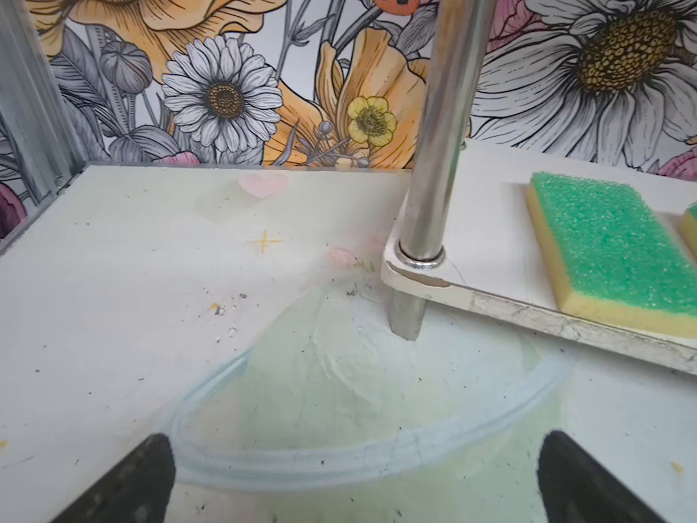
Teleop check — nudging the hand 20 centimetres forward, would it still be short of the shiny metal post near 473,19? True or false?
False.
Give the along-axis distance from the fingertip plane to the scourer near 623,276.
10 centimetres.
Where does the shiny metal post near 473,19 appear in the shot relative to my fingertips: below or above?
Above.
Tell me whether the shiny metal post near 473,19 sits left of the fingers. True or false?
False.
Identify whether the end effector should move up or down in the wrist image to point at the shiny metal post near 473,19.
Up.
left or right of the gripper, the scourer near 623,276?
Right.
